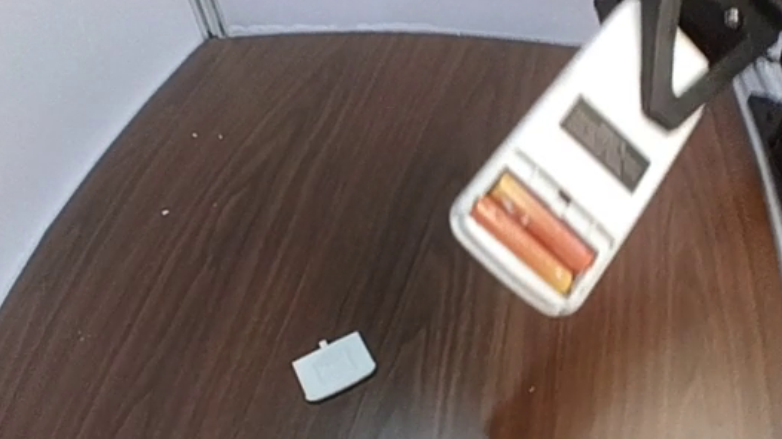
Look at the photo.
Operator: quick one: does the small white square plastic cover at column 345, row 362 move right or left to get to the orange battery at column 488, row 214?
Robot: Right.
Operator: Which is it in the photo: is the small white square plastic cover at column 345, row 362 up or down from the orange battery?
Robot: Down.
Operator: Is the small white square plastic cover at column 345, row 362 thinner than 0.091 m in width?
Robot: Yes.
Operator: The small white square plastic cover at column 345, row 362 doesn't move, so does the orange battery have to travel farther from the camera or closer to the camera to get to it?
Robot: Farther.
